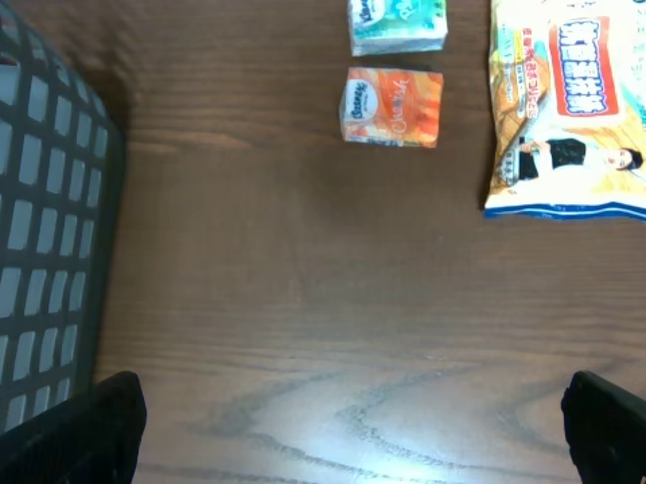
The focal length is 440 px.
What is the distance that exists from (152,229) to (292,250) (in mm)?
115

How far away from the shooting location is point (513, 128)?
0.308m

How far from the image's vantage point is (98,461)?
86 mm

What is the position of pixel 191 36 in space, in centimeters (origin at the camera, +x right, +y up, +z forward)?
(-11.0, 17.4, 37.5)

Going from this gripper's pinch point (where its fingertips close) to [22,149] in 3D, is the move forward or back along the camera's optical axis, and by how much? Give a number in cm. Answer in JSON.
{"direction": "forward", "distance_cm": 14.0}

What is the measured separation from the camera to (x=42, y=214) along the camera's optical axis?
0.256m

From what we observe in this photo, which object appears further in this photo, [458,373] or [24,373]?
[458,373]

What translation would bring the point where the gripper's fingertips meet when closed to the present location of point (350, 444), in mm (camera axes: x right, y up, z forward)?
(16, -117, 228)

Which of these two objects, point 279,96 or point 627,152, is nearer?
point 627,152

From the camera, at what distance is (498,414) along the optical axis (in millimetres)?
314

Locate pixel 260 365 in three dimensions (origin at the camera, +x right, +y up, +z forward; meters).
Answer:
(-0.047, -0.094, 0.338)

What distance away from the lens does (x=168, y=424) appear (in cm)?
34.0

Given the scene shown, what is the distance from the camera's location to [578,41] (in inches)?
12.19

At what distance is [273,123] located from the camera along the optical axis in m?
0.359

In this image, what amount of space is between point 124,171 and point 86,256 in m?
0.086

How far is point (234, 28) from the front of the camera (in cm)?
37.2

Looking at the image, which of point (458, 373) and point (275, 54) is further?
point (275, 54)

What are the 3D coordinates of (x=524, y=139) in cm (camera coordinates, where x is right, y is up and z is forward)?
(14.3, 7.3, 30.0)

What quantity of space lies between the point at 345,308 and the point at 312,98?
0.562 feet

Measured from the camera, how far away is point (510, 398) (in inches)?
12.38

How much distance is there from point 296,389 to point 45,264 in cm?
18.6

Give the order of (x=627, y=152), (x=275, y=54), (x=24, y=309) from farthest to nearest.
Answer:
(x=275, y=54) > (x=627, y=152) > (x=24, y=309)

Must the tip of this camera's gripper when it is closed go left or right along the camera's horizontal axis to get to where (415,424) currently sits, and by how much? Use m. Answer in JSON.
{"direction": "right", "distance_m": 0.064}

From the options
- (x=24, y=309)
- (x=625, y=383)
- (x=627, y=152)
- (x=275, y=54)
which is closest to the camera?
(x=24, y=309)

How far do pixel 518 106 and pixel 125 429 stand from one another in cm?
31.5

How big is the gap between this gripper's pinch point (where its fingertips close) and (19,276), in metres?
0.223

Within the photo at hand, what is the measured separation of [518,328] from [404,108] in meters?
0.186
